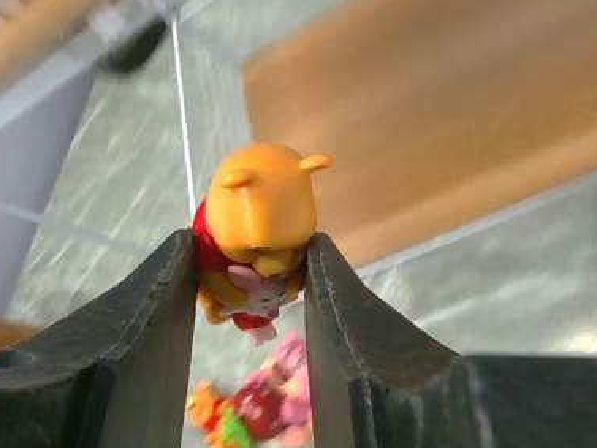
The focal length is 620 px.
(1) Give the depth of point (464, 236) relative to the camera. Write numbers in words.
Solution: Thirty-five centimetres
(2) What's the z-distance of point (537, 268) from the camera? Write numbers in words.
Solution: Thirty-three centimetres
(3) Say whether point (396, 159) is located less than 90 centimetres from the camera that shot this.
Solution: Yes
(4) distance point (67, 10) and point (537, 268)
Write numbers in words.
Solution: Twenty-six centimetres
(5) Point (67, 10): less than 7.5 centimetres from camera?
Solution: No
